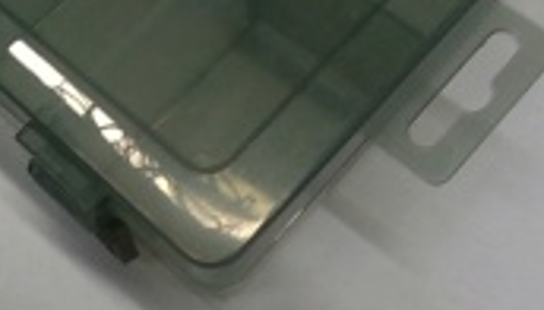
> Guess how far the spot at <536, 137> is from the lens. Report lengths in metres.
~0.181 metres
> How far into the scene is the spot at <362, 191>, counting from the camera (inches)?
~6.9 inches
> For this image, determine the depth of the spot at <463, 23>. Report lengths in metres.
~0.144 metres
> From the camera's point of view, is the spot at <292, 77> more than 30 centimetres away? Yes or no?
no
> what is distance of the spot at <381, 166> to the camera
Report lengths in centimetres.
~17.8 centimetres
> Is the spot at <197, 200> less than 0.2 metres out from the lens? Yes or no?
yes
